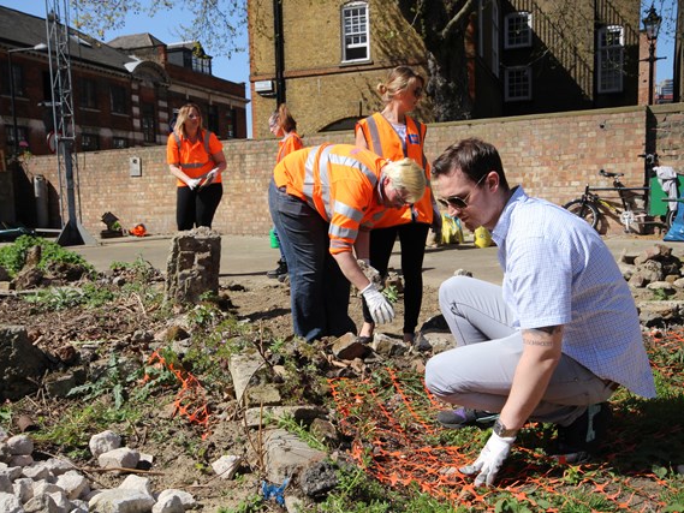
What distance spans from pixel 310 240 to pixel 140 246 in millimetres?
9706

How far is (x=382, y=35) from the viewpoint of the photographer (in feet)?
64.9

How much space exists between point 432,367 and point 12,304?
4.47 meters

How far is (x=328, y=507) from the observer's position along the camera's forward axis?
6.82 feet

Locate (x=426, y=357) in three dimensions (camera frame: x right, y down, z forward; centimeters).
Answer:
(49, 59, 386)

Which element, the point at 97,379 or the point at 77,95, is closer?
the point at 97,379

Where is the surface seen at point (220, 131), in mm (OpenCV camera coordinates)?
(-7740, -7967, 42115)

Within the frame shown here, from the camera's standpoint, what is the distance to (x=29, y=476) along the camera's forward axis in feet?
7.75

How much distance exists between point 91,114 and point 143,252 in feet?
75.0

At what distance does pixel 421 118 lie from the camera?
19.0 meters

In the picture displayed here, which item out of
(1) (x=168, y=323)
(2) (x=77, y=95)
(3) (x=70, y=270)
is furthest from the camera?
(2) (x=77, y=95)

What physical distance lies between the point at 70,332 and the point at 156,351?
1135 millimetres

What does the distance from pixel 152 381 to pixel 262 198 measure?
1149 cm

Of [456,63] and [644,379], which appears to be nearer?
[644,379]

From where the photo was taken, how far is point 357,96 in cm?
2034

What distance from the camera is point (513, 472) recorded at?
8.18 feet

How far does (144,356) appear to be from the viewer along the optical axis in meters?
3.97

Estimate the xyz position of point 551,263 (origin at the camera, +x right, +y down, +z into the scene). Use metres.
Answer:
(0.68, 0.02, 2.17)

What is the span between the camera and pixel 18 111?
2822cm

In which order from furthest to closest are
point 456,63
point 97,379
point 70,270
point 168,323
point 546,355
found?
point 456,63, point 70,270, point 168,323, point 97,379, point 546,355

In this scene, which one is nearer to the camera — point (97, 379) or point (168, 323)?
point (97, 379)

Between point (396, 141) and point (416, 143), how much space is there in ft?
0.68

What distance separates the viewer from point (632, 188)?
11389 millimetres
